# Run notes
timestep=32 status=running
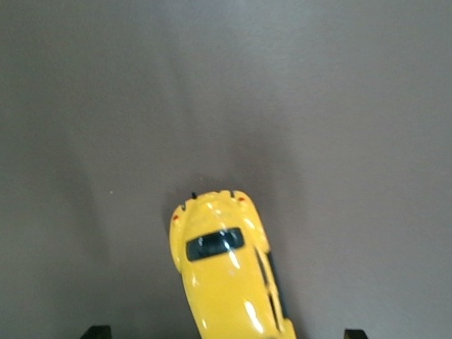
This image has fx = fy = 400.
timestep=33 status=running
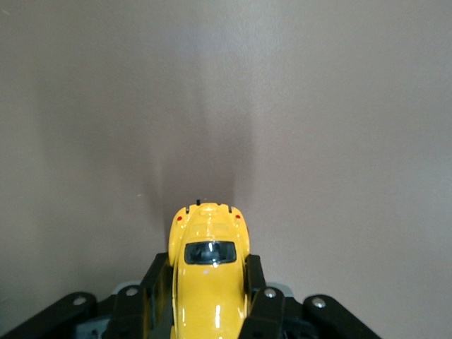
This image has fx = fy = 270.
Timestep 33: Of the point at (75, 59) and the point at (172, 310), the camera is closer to the point at (172, 310).
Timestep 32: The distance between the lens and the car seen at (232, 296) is 171 mm.
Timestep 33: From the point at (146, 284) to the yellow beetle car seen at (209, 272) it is 34 mm.
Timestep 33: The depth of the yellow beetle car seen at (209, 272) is 143 mm.
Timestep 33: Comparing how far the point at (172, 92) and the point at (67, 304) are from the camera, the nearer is the point at (67, 304).
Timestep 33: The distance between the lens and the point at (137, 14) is 178 mm.
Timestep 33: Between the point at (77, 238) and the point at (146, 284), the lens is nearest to the point at (146, 284).
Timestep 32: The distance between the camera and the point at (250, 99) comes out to 202 mm.
